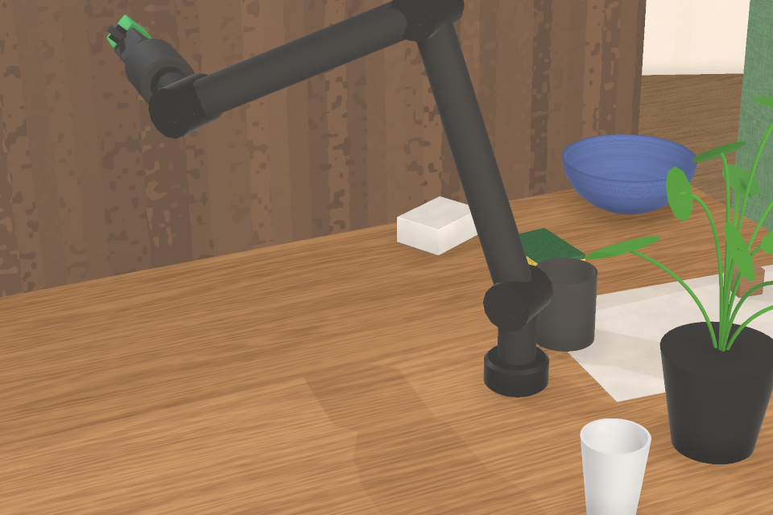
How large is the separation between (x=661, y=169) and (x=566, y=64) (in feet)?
0.714

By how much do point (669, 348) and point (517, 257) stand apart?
20.1cm

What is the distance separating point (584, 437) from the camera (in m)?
1.490

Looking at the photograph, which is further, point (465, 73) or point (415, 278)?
point (415, 278)

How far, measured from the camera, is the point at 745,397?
1552 millimetres

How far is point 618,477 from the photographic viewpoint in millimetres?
1462

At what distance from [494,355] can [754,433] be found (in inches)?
12.25

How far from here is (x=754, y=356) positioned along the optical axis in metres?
1.576

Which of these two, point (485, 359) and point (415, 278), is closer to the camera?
point (485, 359)

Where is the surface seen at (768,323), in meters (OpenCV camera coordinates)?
(0.472, 0.081, 1.889)

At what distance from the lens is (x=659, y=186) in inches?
84.04

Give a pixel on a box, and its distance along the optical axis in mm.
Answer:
(436, 226), 2078 mm

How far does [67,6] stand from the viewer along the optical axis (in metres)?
1.977

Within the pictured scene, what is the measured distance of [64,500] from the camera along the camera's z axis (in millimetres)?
1553

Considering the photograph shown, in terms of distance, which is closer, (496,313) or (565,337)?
(496,313)

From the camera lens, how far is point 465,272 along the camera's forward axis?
6.674 feet

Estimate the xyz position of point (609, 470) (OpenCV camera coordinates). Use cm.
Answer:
(21.3, 20.3, 145.9)

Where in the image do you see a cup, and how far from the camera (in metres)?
(613,465), 1.455 metres

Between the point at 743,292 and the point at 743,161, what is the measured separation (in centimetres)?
50.5
